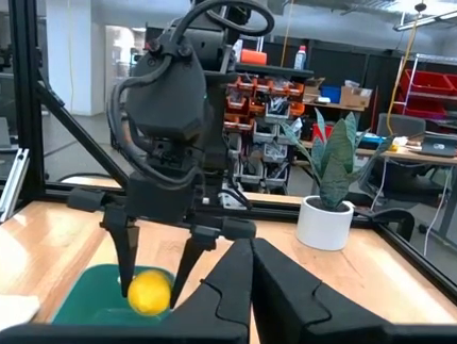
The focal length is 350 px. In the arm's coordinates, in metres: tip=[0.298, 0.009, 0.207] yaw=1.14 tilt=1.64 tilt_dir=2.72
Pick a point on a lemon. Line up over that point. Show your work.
Lemon: at (151, 287)
Going straight down, the gripper lands: below the picture
Gap right in the picture ≈ -0.061 m
Gap up in the picture ≈ 0.189 m
Picture right, in the arm's axes = (cos(yaw), sin(yaw)) = (cos(1.14), sin(1.14)) = (0.418, 0.909)
Picture up, in the arm's axes = (-sin(yaw), cos(yaw)) = (-0.909, 0.418)
Move = gap right × picture right + gap up × picture up = -0.061 × (0.418, 0.909) + 0.189 × (-0.909, 0.418) = (-0.197, 0.024) m
Target = tip + move = (0.298, 0.009) + (-0.197, 0.024) = (0.101, 0.033) m
Distance to move = √((-0.197)² + 0.024²) = 0.198 m
Lined up to begin with (within 0.02 m)? 0.198 ≥ 0.02, so no
